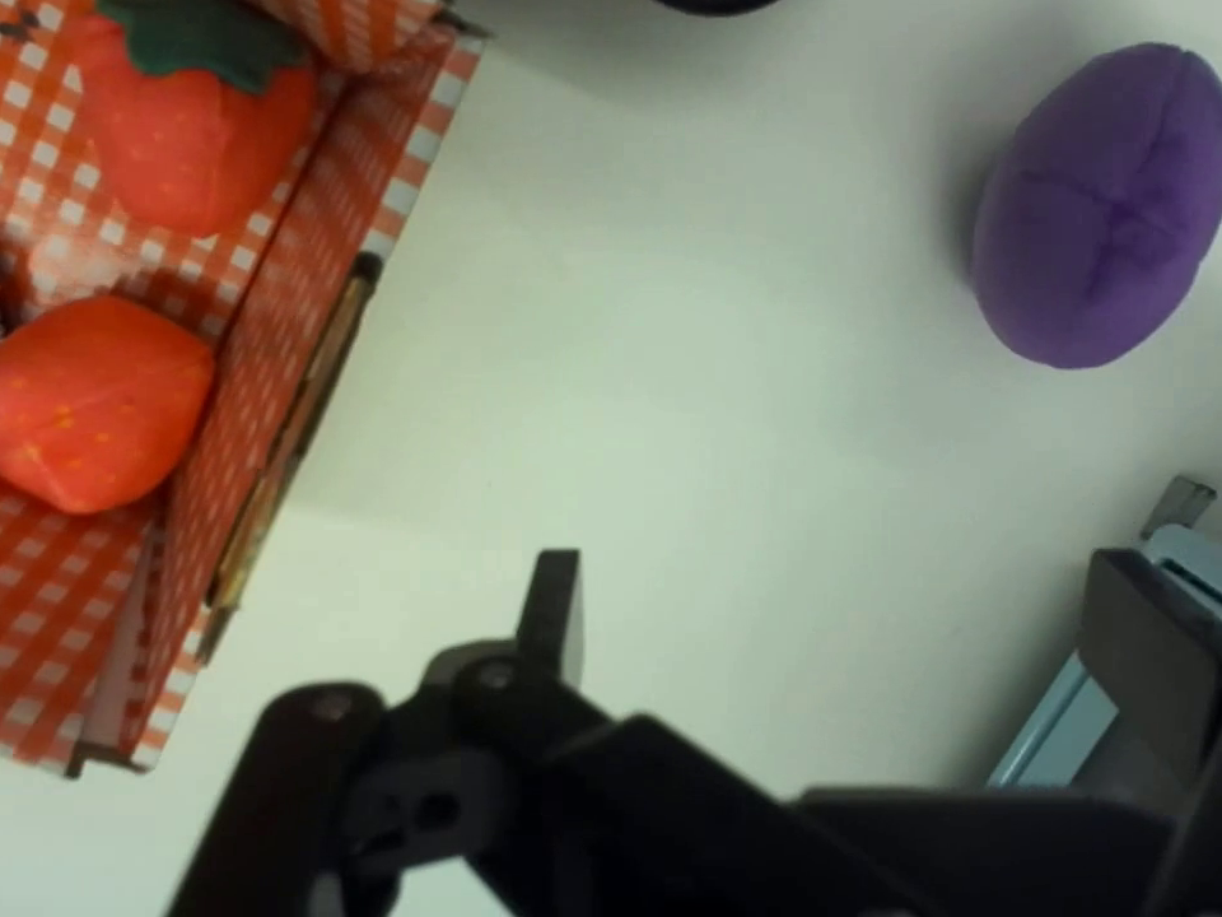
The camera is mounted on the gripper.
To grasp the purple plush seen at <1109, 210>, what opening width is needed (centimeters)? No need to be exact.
Roughly 6 cm

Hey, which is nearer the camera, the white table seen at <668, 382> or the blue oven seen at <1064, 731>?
The white table

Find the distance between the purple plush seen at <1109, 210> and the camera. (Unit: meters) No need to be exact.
Roughly 0.24 m

